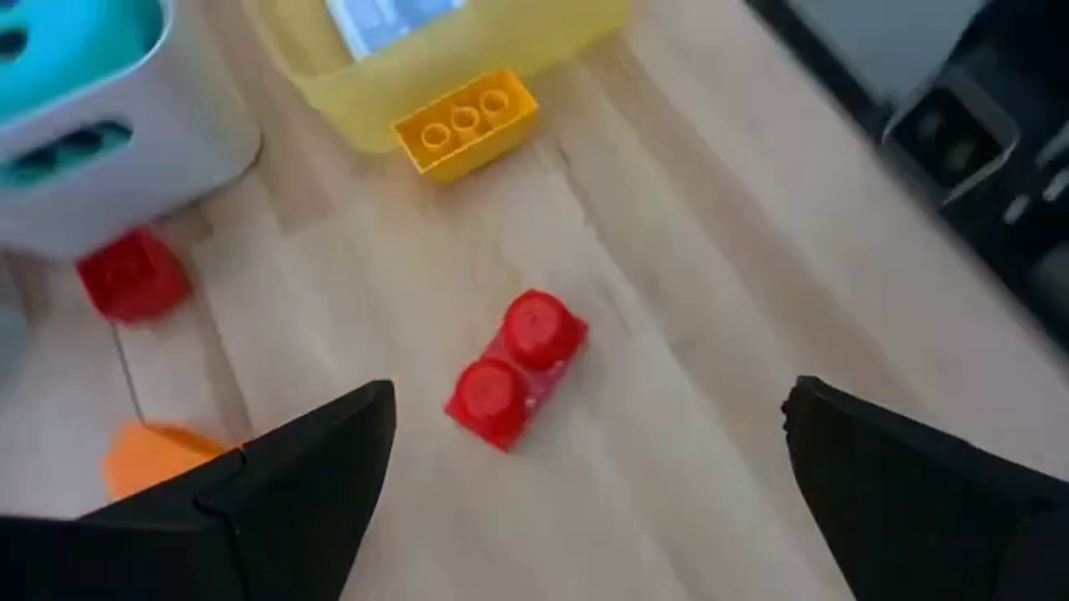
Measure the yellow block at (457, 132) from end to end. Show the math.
Actual size ≈ 6.3 cm
Opposite edges: (411, 159), (528, 94)
Apparent size = √((528 - 411)² + (159 - 94)²) = 134 px
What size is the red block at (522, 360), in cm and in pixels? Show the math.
Actual size ≈ 5.9 cm
Opposite edges: (472, 431), (562, 304)
Apparent size = √((562 - 472)² + (431 - 304)²) = 156 px
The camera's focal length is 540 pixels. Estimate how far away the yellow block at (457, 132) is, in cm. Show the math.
Depth = focal length × actual size / apparent size = 540 × 6.3 / 134 = 25.4 cm
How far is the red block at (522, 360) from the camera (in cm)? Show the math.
Depth = focal length × actual size / apparent size = 540 × 5.9 / 156 = 20.4 cm
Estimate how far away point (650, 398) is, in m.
0.233
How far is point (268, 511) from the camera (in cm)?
6.6
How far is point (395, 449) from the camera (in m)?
0.231
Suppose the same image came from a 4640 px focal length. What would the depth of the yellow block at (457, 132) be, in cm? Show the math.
Depth = focal length × actual size / apparent size = 4640 × 6.3 / 134 = 218.1 cm
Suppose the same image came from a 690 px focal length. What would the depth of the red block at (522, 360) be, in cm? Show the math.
Depth = focal length × actual size / apparent size = 690 × 5.9 / 156 = 26.1 cm
